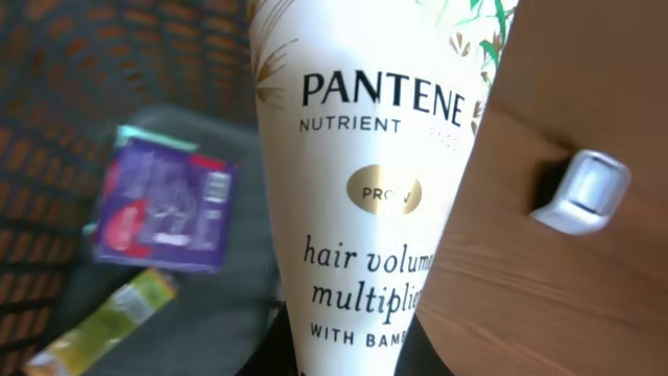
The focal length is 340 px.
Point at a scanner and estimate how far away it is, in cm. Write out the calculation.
Pixel: (585, 188)
Opposite edges: (560, 231), (613, 158)
Span in pixels = sqrt((613 - 560)**2 + (231 - 158)**2) = 90 px
Real span ~ 14.3 cm
Distance from the camera = focal length * real span / span in pixels = 340 * 14.3 / 90 = 54.0 cm
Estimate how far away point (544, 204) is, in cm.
57.3
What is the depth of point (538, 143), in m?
0.635
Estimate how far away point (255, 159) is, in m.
0.457
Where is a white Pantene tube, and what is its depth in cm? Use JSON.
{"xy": [364, 157], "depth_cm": 5.6}
